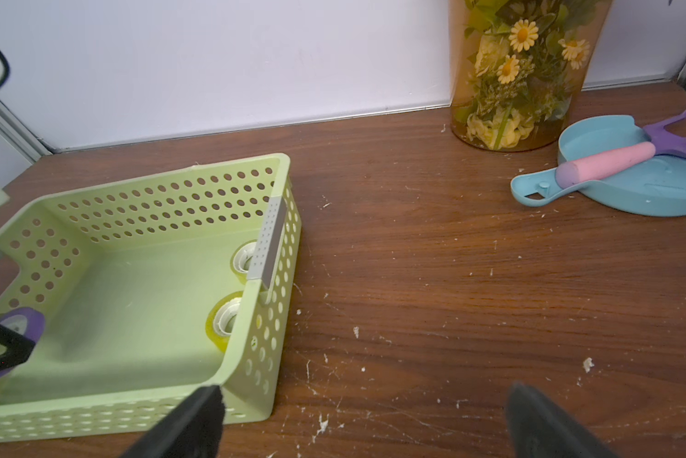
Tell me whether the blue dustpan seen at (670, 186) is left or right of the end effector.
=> Right.
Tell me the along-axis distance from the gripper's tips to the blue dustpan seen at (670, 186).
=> ~8.8 inches.
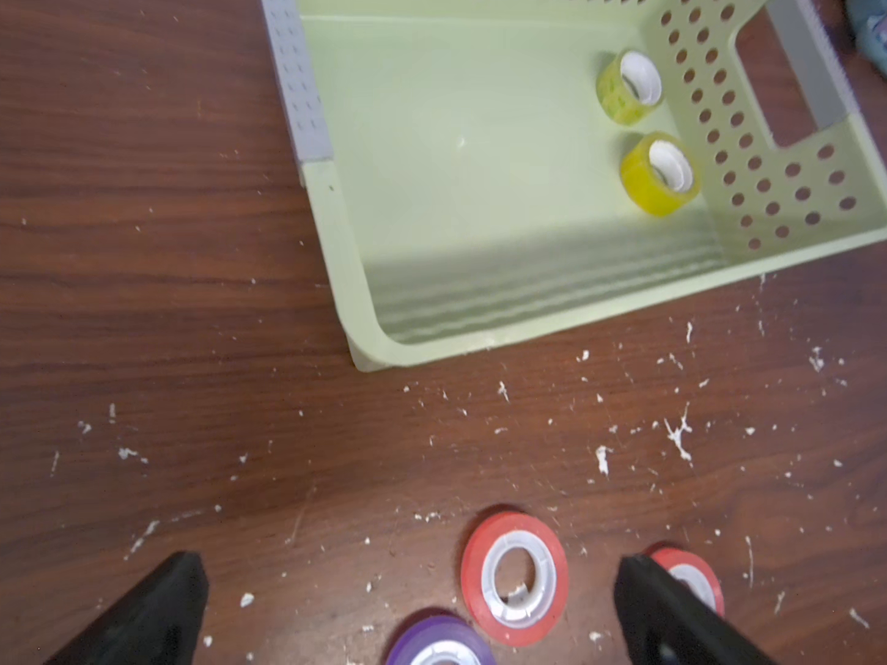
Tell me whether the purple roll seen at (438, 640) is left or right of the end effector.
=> Right.
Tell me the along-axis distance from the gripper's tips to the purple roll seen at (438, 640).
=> ~1.6 inches.
